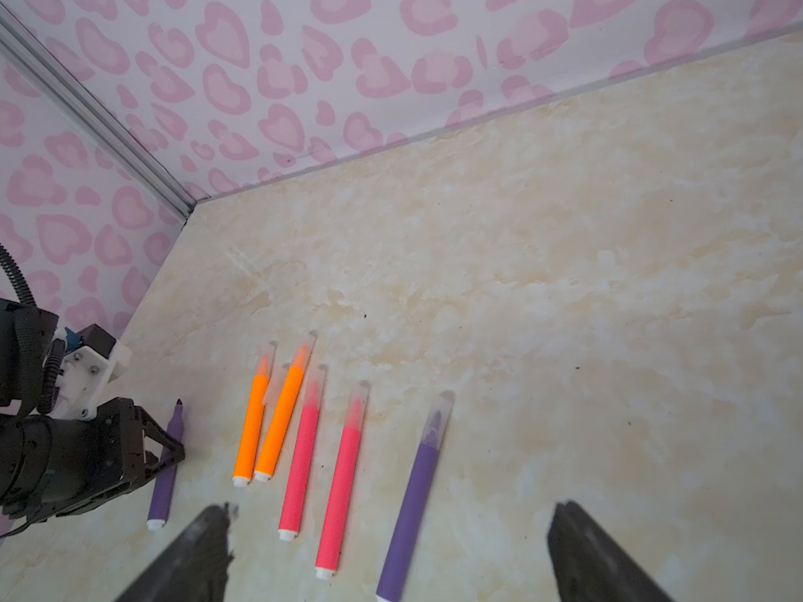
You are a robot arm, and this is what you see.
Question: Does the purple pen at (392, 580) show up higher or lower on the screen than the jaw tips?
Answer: lower

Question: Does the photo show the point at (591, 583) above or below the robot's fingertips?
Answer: below

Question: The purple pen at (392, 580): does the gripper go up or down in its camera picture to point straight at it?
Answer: down

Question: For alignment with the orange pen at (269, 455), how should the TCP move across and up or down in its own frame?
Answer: left 10.0cm, down 19.5cm

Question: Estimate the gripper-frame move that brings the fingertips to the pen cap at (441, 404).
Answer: right 4.6cm, down 13.1cm, forward 18.9cm

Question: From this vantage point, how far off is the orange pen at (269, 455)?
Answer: about 36.2cm

